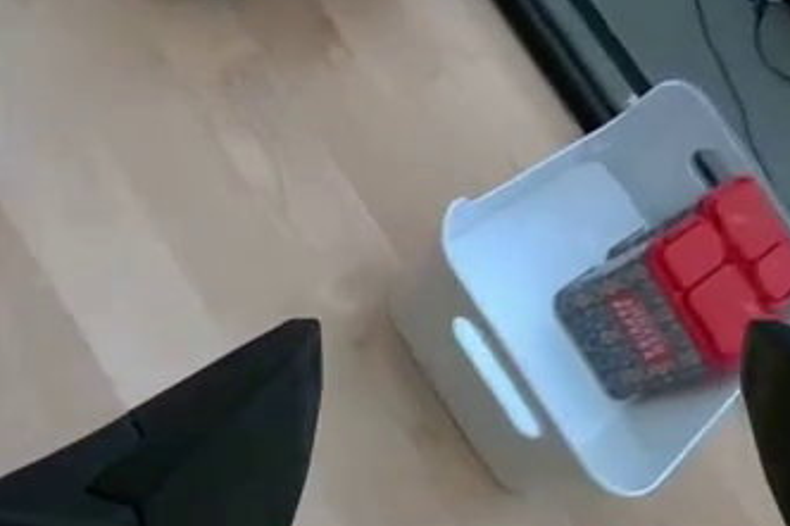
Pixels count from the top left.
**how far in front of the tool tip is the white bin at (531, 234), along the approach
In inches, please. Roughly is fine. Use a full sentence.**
The fingertips would come level with the white bin at (531, 234) after a forward move of 12 in.

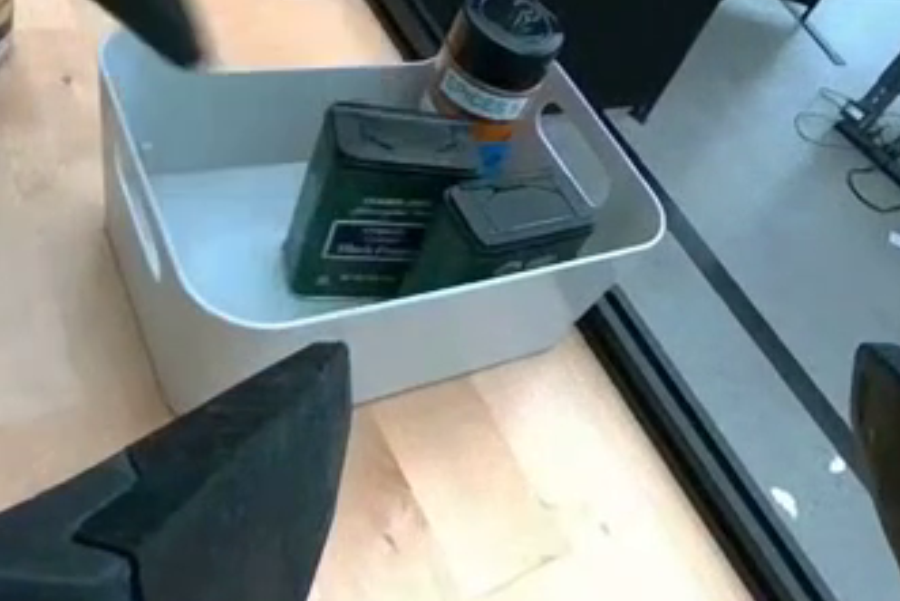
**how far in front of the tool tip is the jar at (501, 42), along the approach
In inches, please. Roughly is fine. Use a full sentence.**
The fingertips would come level with the jar at (501, 42) after a forward move of 10 in.

